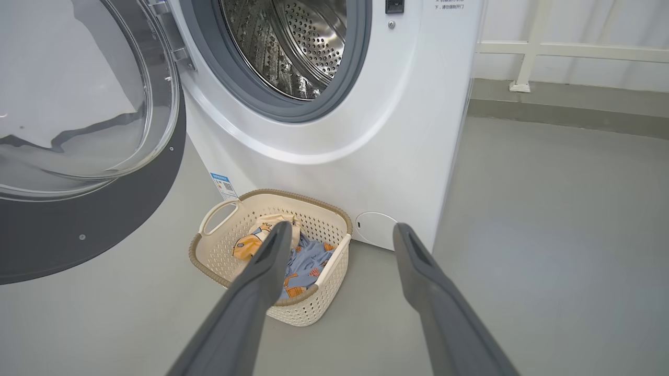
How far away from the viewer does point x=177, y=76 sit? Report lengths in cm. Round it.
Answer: Maybe 46 centimeters.
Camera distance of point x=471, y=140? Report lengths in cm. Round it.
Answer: Close to 88 centimeters.
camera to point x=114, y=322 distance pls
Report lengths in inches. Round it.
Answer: I'd say 20 inches.
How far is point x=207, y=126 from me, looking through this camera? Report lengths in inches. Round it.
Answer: 22 inches or so.
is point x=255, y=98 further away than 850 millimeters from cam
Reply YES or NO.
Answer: NO
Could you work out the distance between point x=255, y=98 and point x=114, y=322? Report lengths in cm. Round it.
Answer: Somewhere around 54 centimeters.
